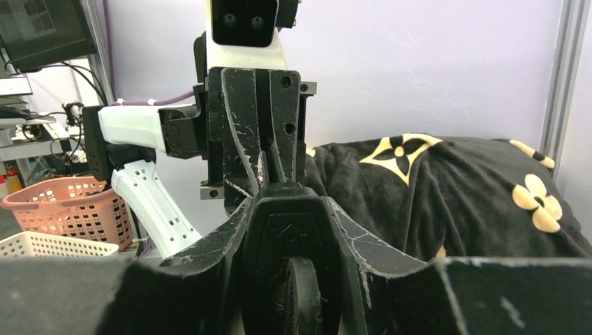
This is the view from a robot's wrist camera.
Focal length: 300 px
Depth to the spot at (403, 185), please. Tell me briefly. About 20.6 in from the camera.
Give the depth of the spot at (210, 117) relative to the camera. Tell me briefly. Somewhere near 8.0 in.
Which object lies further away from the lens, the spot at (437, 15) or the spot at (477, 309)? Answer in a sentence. It would be the spot at (437, 15).
